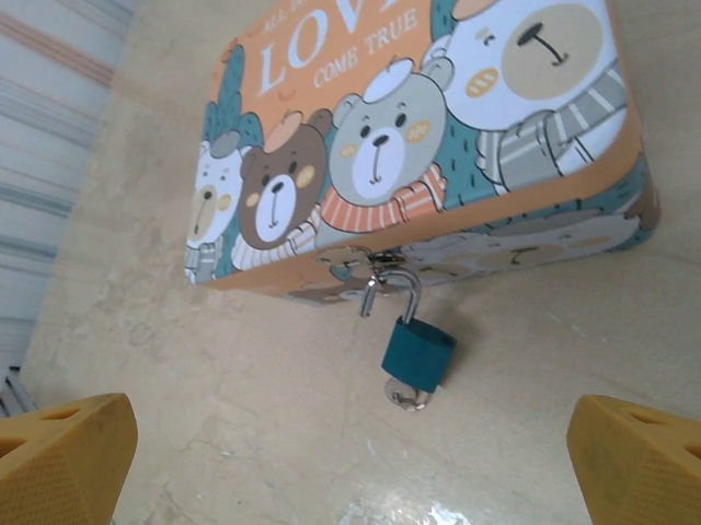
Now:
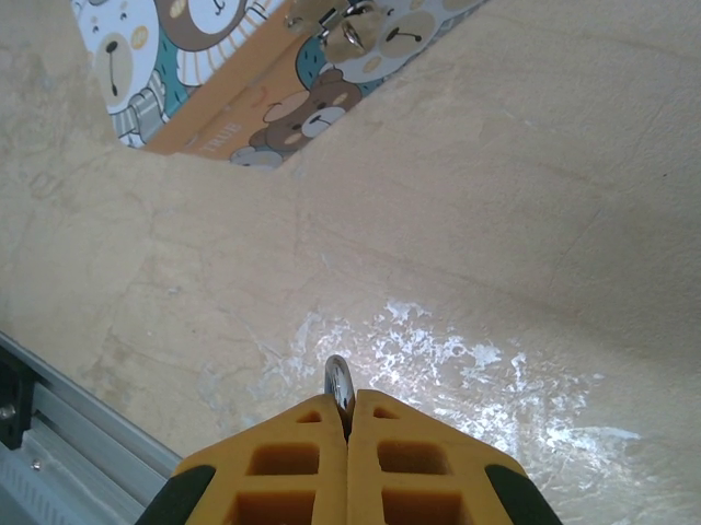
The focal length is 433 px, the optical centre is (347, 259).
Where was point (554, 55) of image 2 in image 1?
[597, 263]
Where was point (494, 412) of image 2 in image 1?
out of view
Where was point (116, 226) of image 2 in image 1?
[189, 381]
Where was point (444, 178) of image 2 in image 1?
[490, 376]
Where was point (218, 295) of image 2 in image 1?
[266, 467]
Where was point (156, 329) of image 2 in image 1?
[205, 493]
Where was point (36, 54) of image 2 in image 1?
[158, 226]
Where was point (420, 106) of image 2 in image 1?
[466, 301]
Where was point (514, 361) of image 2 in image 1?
out of view
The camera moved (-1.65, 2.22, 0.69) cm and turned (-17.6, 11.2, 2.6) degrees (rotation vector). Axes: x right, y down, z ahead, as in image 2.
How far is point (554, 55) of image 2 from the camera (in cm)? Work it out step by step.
Match in image 1: (597, 263)
Lens distortion: small
With the camera's turn undone = (597, 263) rotated by (17.6, -11.2, -2.6) degrees = (500, 122)
Shift in y = 122 − 55 = 67 px
Pixels from centre = 122 − 259 = -137 px
Depth = (focal length × move down − pixels from centre × move ahead) / shift = (433 × 2.22 − (-137) × 0.69) / 67 = (961.26 − (-94.53)) / 67 = 1055.79 / 67 = 15.8 cm
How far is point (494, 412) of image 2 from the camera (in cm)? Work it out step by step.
Match in image 1: out of view, so can't triangulate
Estimated depth ≈ 16.4 cm
